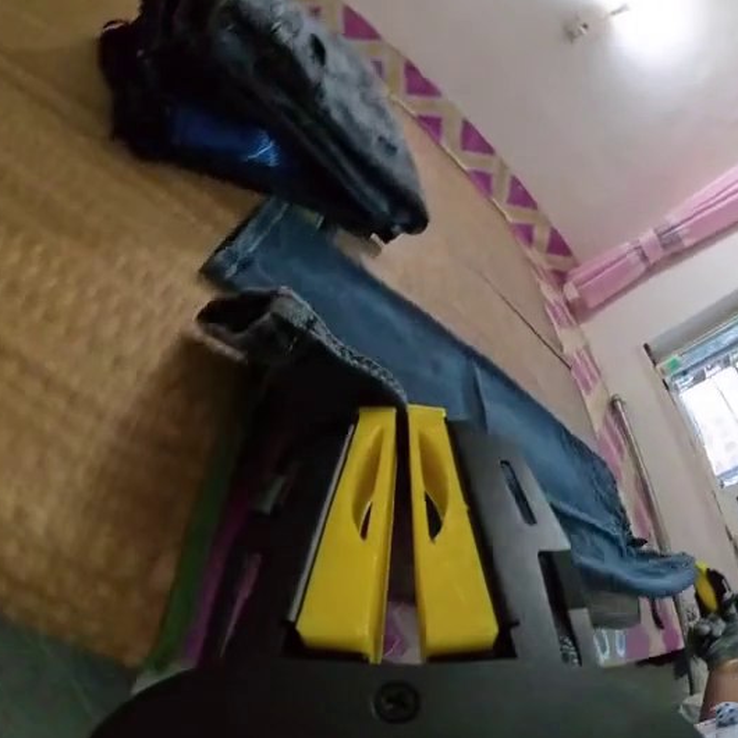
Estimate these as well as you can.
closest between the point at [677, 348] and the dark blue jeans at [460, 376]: the dark blue jeans at [460, 376]
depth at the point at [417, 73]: 63.2 inches
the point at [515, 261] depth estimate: 60.6 inches
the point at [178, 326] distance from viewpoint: 10.8 inches
